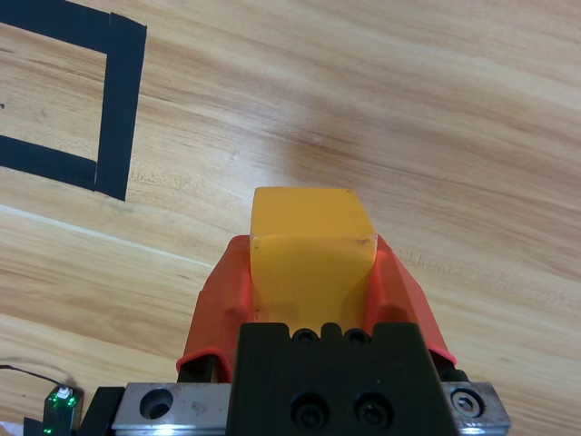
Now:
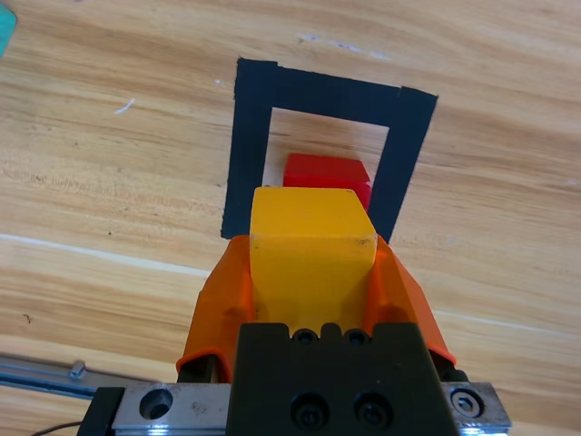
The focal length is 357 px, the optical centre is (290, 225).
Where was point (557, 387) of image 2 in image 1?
hidden
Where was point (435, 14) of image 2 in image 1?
out of view
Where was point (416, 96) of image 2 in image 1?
[126, 25]
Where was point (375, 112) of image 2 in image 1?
[91, 37]
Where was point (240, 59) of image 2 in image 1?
out of view
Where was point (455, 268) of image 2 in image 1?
[196, 212]
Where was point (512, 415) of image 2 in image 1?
hidden
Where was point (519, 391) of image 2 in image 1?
hidden
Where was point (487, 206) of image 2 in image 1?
[214, 147]
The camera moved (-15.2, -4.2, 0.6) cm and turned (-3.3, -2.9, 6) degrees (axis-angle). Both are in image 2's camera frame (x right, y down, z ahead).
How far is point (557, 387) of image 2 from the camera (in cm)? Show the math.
Match in image 1: hidden, so can't triangulate
Estimated depth ≈ 26.0 cm
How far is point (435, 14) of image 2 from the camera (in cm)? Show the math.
Match in image 1: out of view, so can't triangulate
Estimated depth ≈ 16.3 cm
